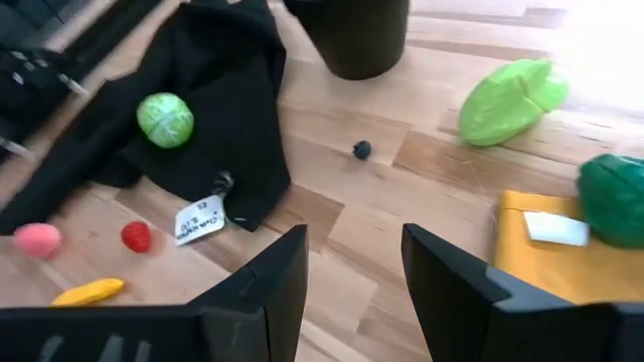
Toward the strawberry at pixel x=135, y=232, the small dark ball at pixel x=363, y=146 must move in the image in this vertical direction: down.
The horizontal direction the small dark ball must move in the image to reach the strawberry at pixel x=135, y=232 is left.
